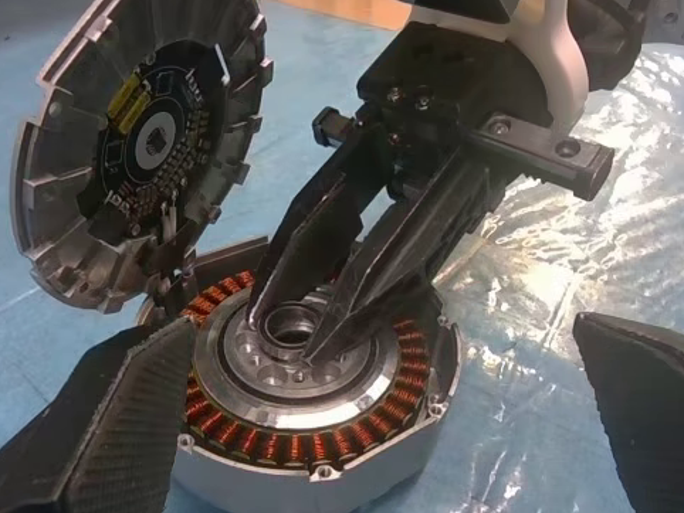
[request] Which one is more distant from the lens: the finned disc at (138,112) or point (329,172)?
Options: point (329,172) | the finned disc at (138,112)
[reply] point (329,172)
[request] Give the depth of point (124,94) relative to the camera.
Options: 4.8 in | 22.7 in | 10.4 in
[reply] 4.8 in
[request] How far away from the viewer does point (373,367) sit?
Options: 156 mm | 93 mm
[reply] 156 mm
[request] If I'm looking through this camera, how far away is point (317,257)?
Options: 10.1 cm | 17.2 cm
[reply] 17.2 cm
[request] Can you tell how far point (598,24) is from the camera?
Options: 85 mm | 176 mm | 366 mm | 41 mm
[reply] 176 mm
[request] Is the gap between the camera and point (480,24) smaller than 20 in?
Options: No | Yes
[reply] Yes
